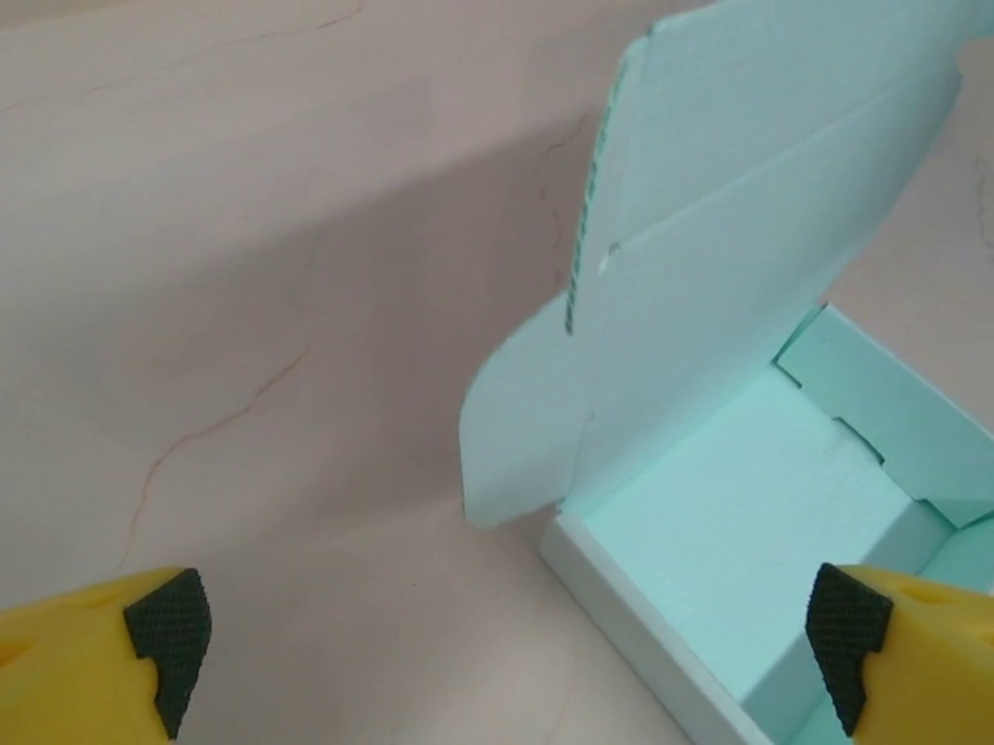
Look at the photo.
**Would the paper box at (722,441) mostly fit inside a crop of the image's right half?**
yes

**Scanning the image from left to right, would you reach the thin brown crack at (271,384) before or after the gripper?**
before

